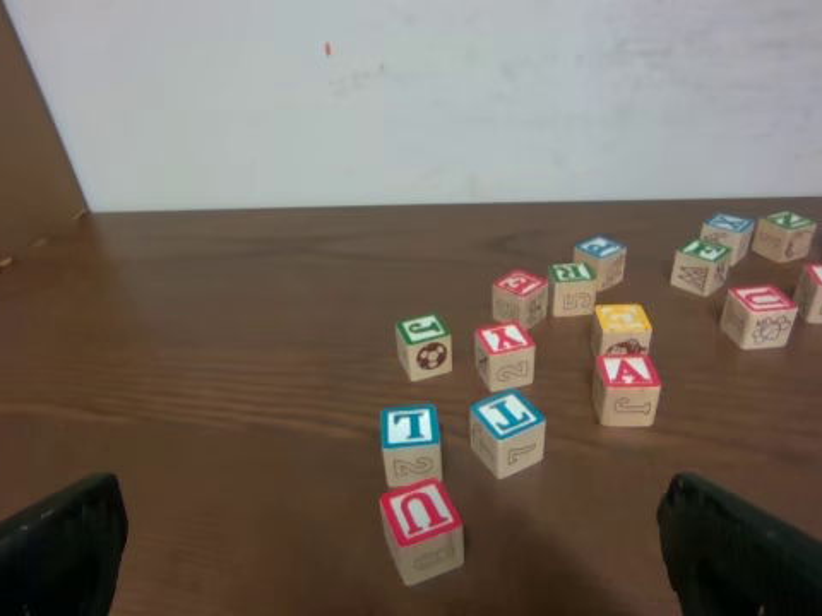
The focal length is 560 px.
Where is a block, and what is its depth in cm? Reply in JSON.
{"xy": [423, 524], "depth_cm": 24.5}
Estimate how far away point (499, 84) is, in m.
0.544
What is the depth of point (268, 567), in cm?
26.8
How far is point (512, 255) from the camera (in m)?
0.502
